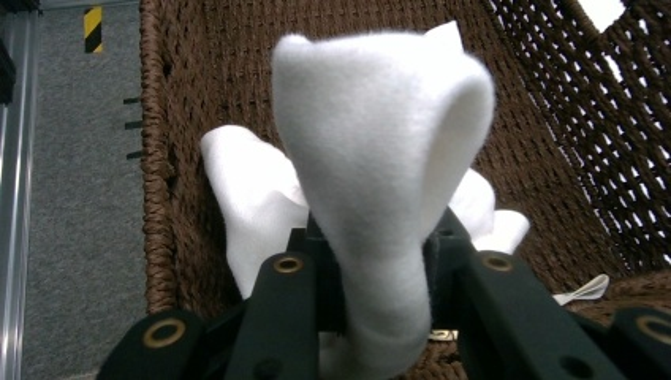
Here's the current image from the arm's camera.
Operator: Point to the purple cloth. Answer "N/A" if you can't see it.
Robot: N/A
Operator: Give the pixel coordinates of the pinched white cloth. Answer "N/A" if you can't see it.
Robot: (380,159)
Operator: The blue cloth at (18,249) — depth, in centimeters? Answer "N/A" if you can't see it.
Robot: N/A
